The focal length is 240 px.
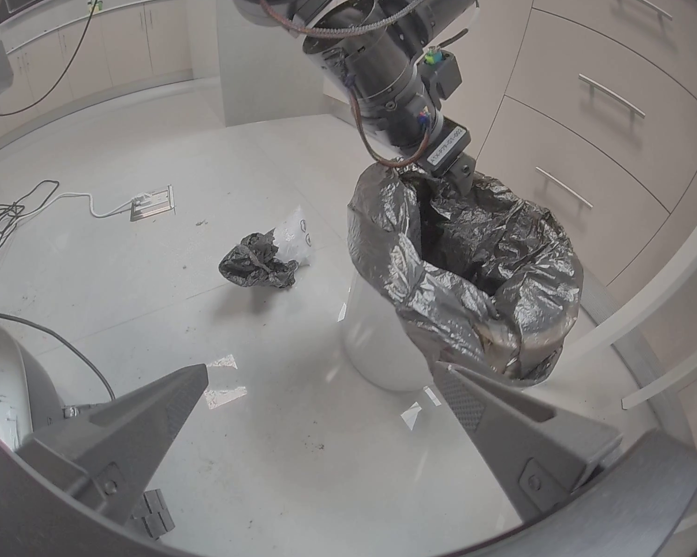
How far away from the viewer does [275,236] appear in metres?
0.388

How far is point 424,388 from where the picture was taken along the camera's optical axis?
1.174 ft

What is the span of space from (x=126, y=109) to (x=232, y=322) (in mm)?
1751

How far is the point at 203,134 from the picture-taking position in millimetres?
735

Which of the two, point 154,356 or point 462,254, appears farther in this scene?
point 154,356

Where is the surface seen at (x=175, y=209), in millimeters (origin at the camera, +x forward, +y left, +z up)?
(479, 418, 160)

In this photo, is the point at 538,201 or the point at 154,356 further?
the point at 538,201

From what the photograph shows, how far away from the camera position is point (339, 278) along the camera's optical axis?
451 mm

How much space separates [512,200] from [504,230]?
0.149 ft

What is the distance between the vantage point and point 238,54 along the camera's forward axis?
59.4 centimetres

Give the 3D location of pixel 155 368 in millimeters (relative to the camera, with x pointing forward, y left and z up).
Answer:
(286, 281, -145)

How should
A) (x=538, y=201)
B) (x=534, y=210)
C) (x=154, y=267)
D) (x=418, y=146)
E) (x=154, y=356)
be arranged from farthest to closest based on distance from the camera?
(x=538, y=201) > (x=154, y=267) > (x=154, y=356) > (x=534, y=210) > (x=418, y=146)

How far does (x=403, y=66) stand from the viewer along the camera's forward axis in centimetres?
13.2

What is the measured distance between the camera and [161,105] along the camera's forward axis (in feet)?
3.057

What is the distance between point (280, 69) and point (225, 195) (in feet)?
2.171

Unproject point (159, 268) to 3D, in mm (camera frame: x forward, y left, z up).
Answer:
(382, 363, 11)

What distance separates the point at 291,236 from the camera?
1.294 feet

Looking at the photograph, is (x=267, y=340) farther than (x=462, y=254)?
Yes

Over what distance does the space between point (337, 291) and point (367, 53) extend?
1.181 ft

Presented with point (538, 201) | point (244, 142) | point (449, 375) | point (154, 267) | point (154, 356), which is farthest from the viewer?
point (244, 142)

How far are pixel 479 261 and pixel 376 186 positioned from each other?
0.147 metres

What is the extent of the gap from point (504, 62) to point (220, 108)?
1004 mm

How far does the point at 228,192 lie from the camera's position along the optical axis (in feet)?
1.796
